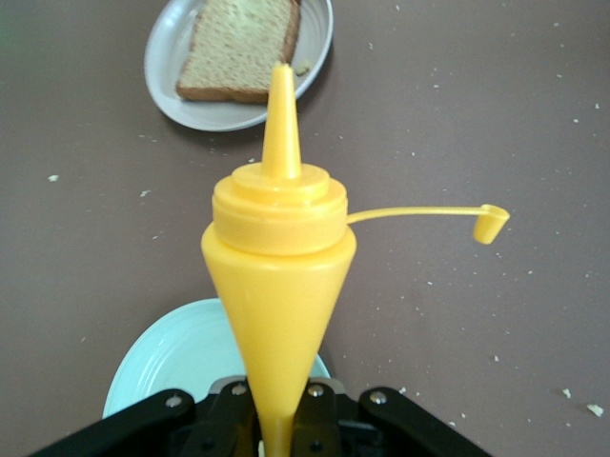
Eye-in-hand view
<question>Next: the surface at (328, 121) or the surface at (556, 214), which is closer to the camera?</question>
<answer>the surface at (556, 214)</answer>
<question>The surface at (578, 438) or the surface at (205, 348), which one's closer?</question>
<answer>the surface at (578, 438)</answer>
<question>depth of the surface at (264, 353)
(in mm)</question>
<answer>99 millimetres</answer>
